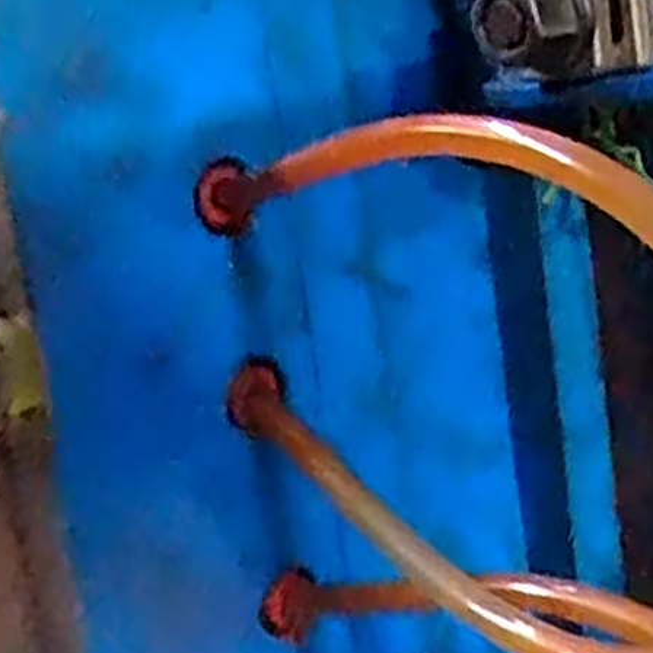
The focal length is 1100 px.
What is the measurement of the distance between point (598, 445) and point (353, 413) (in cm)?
11.2

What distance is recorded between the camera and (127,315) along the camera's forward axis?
0.324 metres

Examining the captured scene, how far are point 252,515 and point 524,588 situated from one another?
93mm

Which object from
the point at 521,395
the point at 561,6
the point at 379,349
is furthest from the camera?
the point at 521,395

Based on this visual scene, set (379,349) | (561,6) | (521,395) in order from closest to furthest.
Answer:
(561,6) → (379,349) → (521,395)

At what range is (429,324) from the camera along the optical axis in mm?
396

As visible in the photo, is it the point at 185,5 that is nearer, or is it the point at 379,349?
the point at 185,5

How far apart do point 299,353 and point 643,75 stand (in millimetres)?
140

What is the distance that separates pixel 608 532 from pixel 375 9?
22.0 centimetres

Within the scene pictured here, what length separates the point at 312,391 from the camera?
366 mm

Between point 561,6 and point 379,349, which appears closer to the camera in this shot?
point 561,6

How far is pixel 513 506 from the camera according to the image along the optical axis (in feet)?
1.390

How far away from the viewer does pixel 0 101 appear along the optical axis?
295mm

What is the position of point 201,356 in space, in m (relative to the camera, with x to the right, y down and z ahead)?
(-0.037, 0.008, 0.339)

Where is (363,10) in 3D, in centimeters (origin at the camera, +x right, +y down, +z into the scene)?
(1.2, -10.5, 35.7)

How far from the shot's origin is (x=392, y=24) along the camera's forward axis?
366 mm

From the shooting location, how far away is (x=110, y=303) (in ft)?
1.053

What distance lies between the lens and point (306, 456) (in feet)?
1.088

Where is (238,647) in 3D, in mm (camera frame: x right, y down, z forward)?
(-26, 99, 363)

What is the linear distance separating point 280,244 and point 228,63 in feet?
0.192

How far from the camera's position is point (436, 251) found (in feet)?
1.277

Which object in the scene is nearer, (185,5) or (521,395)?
(185,5)

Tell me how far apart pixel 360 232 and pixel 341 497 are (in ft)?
0.294
